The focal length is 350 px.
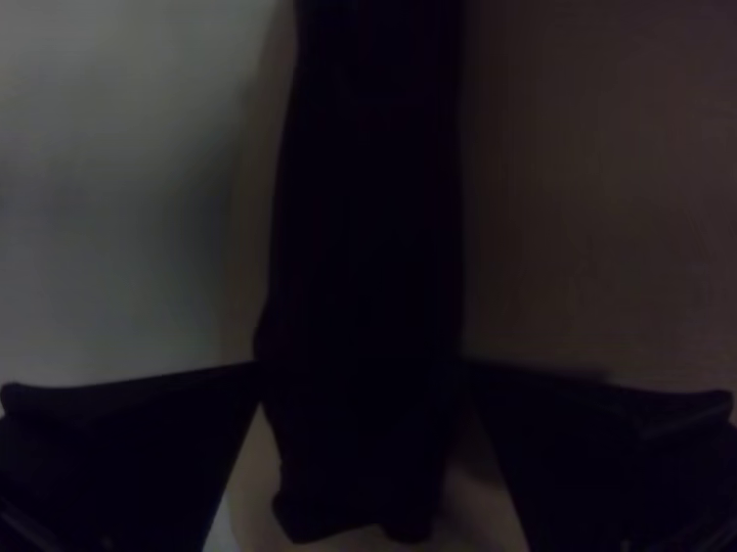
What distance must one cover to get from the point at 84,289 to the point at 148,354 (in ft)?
0.495

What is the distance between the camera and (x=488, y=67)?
0.411ft

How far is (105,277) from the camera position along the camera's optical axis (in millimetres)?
438

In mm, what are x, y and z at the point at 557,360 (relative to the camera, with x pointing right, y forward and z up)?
(61, 100, -27)

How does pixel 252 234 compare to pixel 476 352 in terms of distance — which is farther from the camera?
pixel 252 234

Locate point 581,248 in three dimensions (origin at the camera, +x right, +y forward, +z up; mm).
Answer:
(67, 96, 9)

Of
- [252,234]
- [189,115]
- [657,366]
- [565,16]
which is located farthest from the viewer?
[189,115]

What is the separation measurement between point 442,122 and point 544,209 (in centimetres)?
5.9

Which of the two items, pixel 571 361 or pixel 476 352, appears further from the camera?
pixel 476 352

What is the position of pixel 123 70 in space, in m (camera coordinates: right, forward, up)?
(-0.414, 0.414, 0.353)

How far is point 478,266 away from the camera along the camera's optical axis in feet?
0.421

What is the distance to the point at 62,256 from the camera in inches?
15.44

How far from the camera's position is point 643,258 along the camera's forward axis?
3.12 inches

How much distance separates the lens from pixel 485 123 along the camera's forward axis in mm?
127

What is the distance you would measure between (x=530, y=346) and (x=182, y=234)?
0.544 meters

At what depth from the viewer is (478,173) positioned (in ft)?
0.427

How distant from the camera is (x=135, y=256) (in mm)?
466

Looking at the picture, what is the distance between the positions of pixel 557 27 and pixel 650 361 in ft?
0.405

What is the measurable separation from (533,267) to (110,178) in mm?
582

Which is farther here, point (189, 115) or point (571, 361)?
point (189, 115)

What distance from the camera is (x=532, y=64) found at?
108mm

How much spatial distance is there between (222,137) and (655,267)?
0.614 m

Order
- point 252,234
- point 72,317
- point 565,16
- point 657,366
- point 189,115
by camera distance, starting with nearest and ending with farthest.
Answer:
point 657,366
point 565,16
point 252,234
point 72,317
point 189,115
